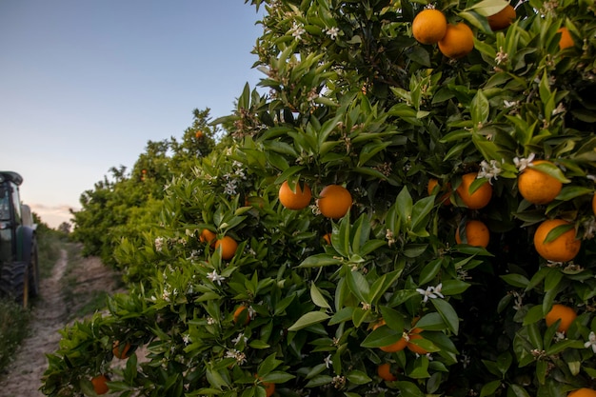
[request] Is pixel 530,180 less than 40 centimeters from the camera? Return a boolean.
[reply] False
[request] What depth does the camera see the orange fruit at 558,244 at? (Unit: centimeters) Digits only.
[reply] 89.1
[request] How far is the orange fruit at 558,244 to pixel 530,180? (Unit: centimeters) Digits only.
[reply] 12.2
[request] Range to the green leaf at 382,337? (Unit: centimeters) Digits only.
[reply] 90.4
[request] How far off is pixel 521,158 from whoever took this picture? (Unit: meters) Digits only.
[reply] 0.889
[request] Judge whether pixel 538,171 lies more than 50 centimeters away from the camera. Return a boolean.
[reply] True
